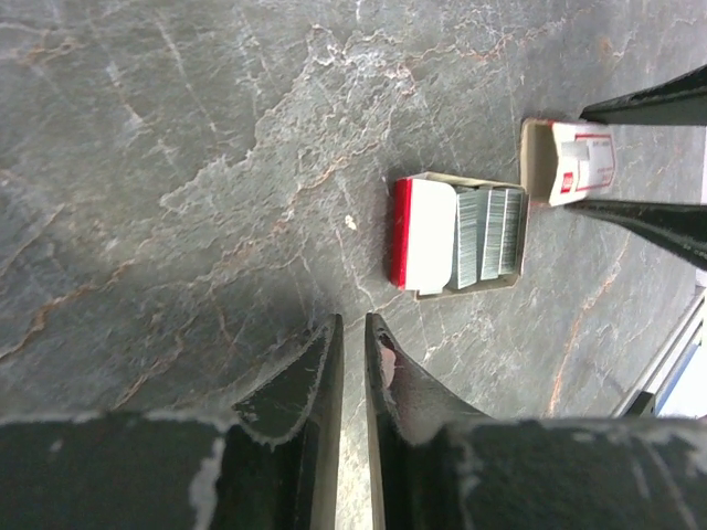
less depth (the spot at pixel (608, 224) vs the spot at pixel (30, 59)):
The spot at pixel (30, 59)
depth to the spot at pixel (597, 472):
32 millimetres
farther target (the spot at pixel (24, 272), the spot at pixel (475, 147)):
The spot at pixel (475, 147)
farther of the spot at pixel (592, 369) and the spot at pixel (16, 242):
The spot at pixel (592, 369)
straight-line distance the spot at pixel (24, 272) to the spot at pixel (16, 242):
6 millimetres
